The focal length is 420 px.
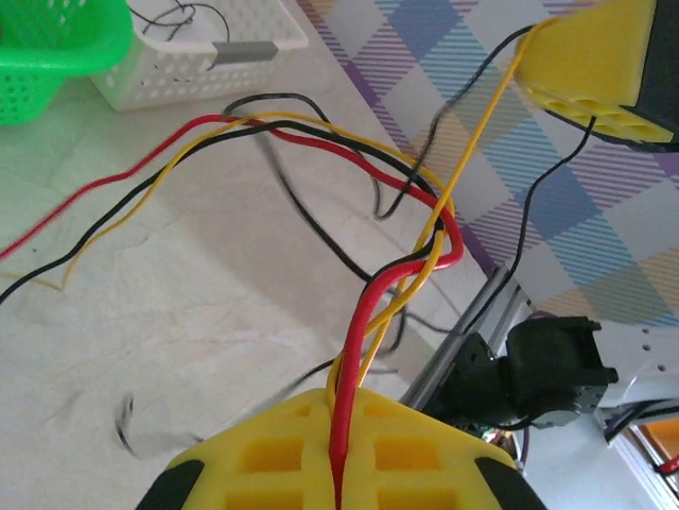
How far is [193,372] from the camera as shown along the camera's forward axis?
28.6 centimetres

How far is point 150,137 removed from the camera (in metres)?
0.354

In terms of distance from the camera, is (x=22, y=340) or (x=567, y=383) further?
(x=567, y=383)

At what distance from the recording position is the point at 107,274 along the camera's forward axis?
27.9 cm

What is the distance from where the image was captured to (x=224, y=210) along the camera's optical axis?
0.370 m

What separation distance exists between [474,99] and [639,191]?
0.265m

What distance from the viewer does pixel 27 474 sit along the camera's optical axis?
0.685ft

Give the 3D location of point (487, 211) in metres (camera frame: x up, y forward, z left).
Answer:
(0.074, 0.690, -0.256)

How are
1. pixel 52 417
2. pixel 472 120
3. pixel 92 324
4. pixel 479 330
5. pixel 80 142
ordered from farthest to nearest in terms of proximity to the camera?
pixel 472 120, pixel 479 330, pixel 80 142, pixel 92 324, pixel 52 417

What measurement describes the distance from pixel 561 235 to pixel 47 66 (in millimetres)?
662

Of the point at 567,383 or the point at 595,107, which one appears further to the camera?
the point at 567,383

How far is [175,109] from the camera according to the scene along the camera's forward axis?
0.388 metres

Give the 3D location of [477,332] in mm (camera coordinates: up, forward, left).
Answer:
(-100, 550, -191)

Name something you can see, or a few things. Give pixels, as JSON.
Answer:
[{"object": "twist", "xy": [452, 236]}]

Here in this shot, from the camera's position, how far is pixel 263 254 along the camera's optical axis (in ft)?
1.233

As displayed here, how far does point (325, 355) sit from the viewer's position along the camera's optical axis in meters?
0.367

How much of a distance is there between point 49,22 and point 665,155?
680 millimetres

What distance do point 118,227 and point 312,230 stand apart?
0.622 feet
